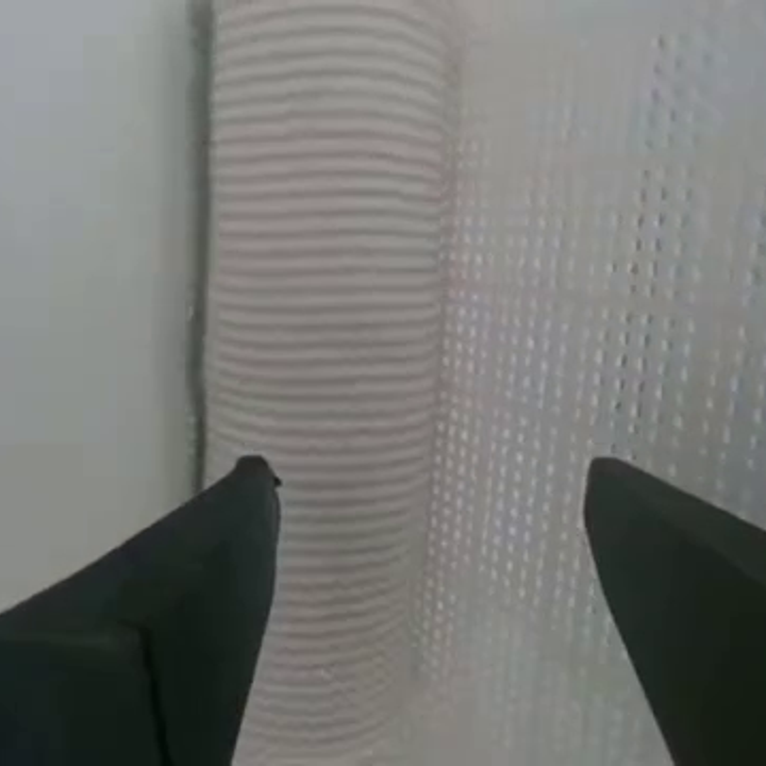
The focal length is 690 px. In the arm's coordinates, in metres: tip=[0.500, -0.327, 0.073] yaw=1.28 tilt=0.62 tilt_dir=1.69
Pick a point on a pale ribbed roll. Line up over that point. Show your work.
Pale ribbed roll: at (326, 320)
Where the gripper would land: (331, 465)
Gap right in the image: about -0.001 m
Gap up in the image: about 0.027 m
Image right, in the arm's axes = (cos(yaw), sin(yaw)) = (cos(1.28), sin(1.28)) = (0.287, 0.958)
Image up, in the arm's axes = (-sin(yaw), cos(yaw)) = (-0.958, 0.287)
Move = gap right * image right + gap up * image up = -0.001 * (0.287, 0.958) + 0.027 * (-0.958, 0.287) = (-0.026, 0.007) m
New position = tip + move = (0.500, -0.327) + (-0.026, 0.007) = (0.474, -0.320) m
Distance to move = sqrt((-0.026)^2 + 0.007^2) = 0.027 m
Lined up before the move (within 0.02 m)? 0.027 >= 0.02, so no
